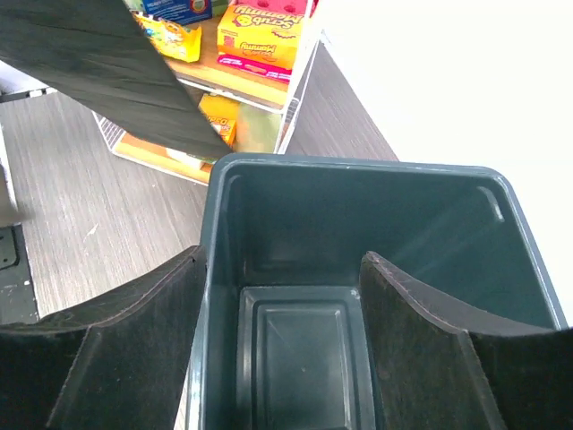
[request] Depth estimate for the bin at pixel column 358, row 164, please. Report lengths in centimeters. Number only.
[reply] 29.5
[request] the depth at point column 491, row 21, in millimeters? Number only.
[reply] 512
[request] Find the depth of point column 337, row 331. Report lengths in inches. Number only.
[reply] 22.7
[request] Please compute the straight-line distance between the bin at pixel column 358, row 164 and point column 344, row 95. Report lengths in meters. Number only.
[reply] 0.561
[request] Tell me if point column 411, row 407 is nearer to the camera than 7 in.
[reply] Yes.
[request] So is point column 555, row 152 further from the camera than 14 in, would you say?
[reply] Yes.
